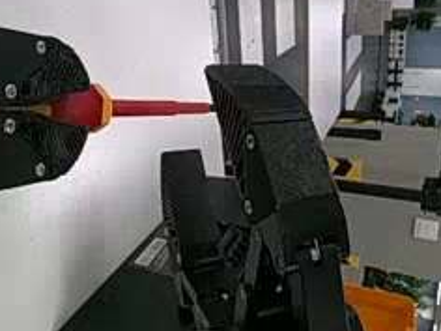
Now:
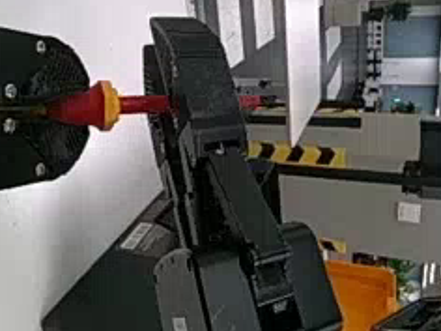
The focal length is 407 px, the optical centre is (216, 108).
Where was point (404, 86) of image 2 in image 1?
[425, 98]
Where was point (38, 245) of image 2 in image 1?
[53, 260]
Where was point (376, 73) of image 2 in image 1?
[397, 83]
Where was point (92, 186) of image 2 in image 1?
[109, 200]
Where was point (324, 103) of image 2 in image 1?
[343, 113]
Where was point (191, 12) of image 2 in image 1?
[213, 19]
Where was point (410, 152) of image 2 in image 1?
[430, 168]
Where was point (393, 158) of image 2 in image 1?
[412, 173]
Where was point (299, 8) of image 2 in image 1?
[323, 18]
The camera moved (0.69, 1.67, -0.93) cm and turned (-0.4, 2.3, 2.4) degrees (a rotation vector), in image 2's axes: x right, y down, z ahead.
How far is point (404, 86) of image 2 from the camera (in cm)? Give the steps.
Same point in image 1: (425, 98)
Lens distortion: small
Corrected for the turn = (425, 98) rotated by (0.4, -2.3, -2.4) degrees = (404, 87)
Disparity in y = 87 - 86 = 1 px, too small to triangulate
Depth by eye: about 1247.9 cm
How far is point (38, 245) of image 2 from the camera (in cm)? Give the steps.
Same point in image 1: (53, 260)
Lens distortion: small
Corrected for the turn = (53, 260) rotated by (0.4, -2.3, -2.4) degrees = (41, 266)
Disparity in y = 266 - 245 = 21 px
Pixels from centre = 266 - 108 = 158 px
Depth = (focal length * move down - pixels from centre * move ahead) / disparity = (407 * 1.67 - 158 * (-0.93)) / 21 = (679.69 - (-146.94)) / 21 = 826.63 / 21 = 39.4 cm
